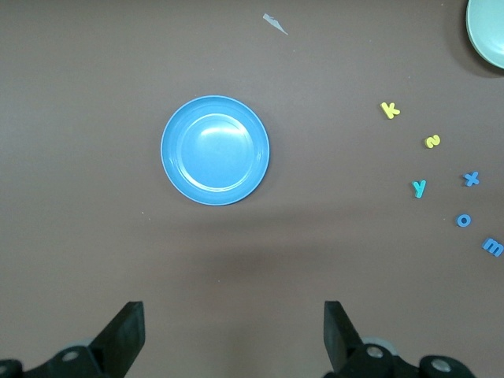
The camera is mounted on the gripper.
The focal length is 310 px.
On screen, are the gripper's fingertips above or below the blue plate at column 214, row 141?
Below.
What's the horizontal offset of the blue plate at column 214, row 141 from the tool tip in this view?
Left: 65 mm.
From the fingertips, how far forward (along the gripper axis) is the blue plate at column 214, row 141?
About 417 mm.
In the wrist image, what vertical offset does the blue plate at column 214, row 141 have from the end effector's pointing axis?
Up: 121 mm.
